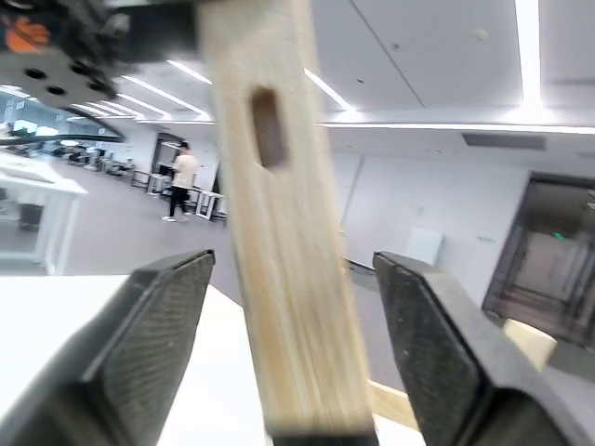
1. please estimate depth for the surface at <236, 61>
A. 88 mm
B. 18 mm
C. 40 mm
D. 8 mm
A. 88 mm
2. Estimate the distance between the camera and the surface at <309, 395>.
A. 169 mm
B. 86 mm
C. 331 mm
D. 44 mm
B. 86 mm
3. Can you tell if the surface at <166, 376> is closer to the camera than the surface at <263, 297>?
A. Yes
B. No
A. Yes
4. Based on this photo, what's the distance between the surface at <49, 20> and the surface at <263, 297>?
A. 101 mm
B. 52 mm
A. 101 mm
5. how far is it the surface at <13, 29> to the surface at <166, 376>
A. 72 mm
B. 104 mm
B. 104 mm
6. Tell me how far into the scene the surface at <13, 29> sits, measured from the camera.
A. 36 mm
B. 75 mm
B. 75 mm
7. How far from the camera would you say the surface at <446, 306> is?
A. 93 mm
B. 61 mm
B. 61 mm
8. what's the real distance the surface at <309, 395> to the surface at <446, 306>
A. 50 mm
B. 108 mm
A. 50 mm
